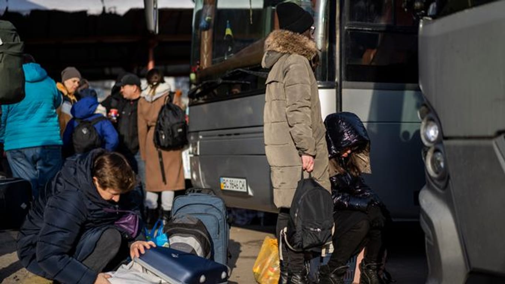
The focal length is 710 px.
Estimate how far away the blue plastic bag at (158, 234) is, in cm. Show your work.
Edges: (158, 218), (158, 246)
True span ≈ 18.3 cm
Span in pixels = 246 − 218 = 28 px
Depth = focal length × true span ÷ span in pixels = 710 × 18.3 ÷ 28 = 464.0 cm
